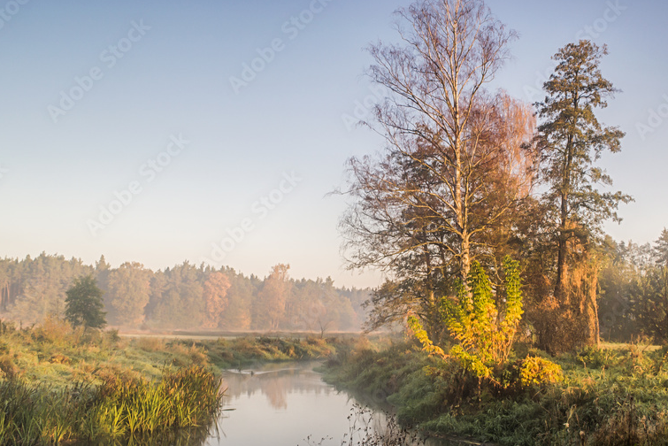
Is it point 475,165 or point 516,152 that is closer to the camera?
point 475,165

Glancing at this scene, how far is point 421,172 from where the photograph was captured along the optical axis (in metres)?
20.2

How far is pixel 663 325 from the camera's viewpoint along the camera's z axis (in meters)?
24.4

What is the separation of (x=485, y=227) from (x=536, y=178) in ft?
16.8

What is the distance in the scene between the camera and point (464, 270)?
49.1ft

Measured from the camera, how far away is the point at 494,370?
505 inches

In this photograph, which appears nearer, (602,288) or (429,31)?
(429,31)

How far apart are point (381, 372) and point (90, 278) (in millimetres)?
25088

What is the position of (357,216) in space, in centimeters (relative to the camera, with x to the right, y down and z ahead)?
(93, -26, 1927)

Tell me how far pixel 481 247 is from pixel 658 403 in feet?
28.4

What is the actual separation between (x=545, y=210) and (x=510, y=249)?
2093 mm

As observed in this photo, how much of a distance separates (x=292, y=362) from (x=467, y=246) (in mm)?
25290

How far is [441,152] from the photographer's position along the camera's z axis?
1666 cm

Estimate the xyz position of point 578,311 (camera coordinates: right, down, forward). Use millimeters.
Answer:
(9698, 3492, 19829)

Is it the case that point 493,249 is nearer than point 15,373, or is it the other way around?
point 15,373

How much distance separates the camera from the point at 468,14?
1607 cm

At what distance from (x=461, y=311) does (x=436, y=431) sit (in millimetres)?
3017

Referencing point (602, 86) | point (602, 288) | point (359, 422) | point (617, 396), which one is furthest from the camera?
point (602, 288)

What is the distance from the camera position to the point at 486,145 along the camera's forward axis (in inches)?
706

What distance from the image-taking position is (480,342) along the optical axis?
1264 cm

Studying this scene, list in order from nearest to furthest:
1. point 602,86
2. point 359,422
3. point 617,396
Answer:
1. point 617,396
2. point 359,422
3. point 602,86

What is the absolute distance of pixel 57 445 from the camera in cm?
1037

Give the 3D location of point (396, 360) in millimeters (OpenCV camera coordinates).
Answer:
(2724, 5950, 21597)
